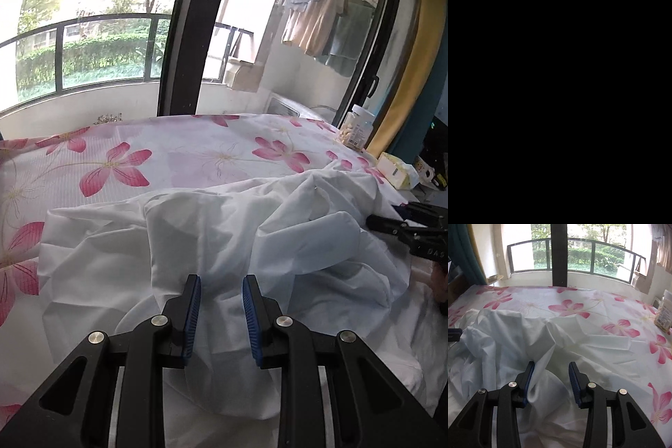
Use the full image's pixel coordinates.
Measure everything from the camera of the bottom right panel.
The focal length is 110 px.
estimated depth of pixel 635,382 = 4.3 inches
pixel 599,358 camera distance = 5.6 inches
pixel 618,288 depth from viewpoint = 59.8 inches
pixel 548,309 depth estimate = 9.9 inches
